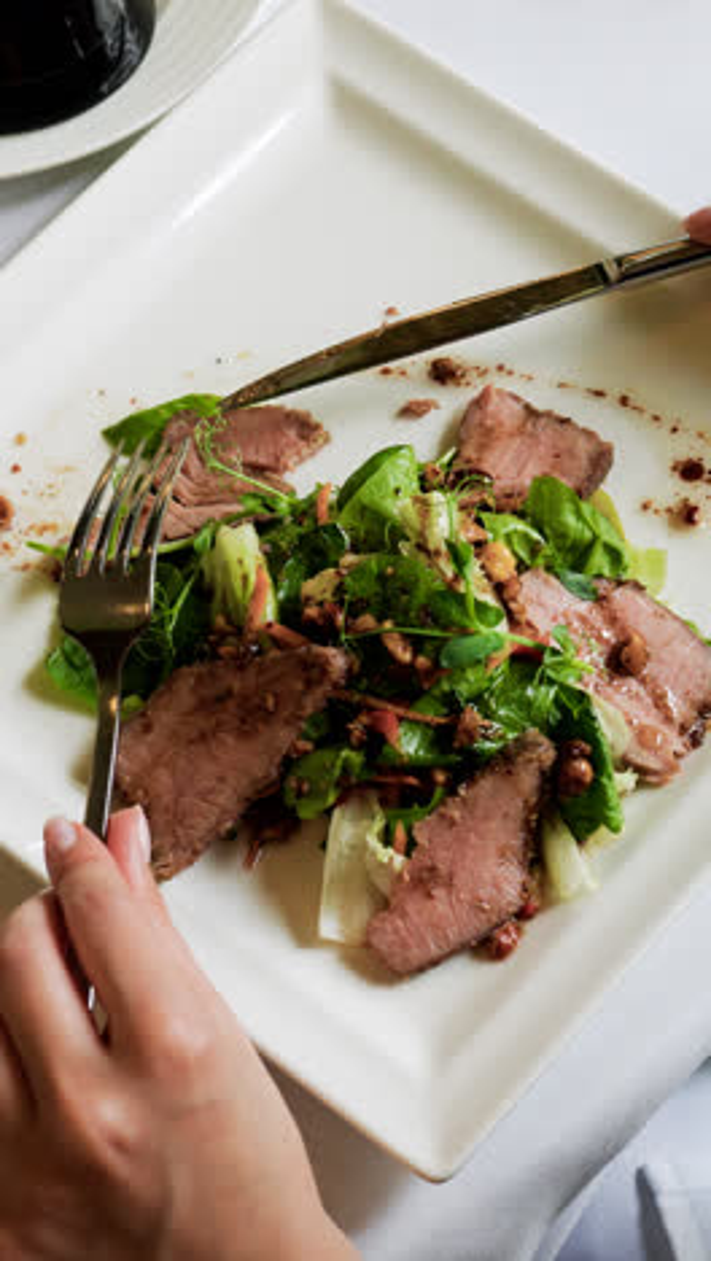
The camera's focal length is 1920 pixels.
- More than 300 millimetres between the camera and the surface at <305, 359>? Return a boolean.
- True
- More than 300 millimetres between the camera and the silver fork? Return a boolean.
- True
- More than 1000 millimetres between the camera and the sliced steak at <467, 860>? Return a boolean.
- False
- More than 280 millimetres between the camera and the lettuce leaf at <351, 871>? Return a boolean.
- True
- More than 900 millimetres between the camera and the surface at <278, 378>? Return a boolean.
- False
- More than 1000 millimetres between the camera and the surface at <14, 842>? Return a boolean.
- False
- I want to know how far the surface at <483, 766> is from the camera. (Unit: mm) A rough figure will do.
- 563 millimetres
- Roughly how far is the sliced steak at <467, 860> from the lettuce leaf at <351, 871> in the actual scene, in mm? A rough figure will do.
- 34 millimetres
